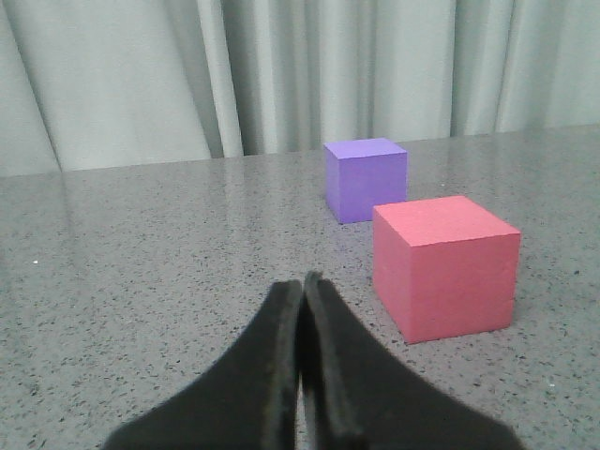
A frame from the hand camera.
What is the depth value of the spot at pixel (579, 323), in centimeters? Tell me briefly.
Roughly 25.5 cm.
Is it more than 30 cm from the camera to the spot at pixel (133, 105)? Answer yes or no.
yes
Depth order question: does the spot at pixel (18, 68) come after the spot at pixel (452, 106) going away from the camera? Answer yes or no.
no
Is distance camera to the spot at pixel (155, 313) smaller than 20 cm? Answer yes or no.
no
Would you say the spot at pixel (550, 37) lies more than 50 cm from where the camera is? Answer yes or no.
yes
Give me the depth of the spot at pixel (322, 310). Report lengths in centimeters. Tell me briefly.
9.8 cm from the camera.
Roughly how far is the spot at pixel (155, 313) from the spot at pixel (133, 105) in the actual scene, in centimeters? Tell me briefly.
Estimated: 38.4 cm.
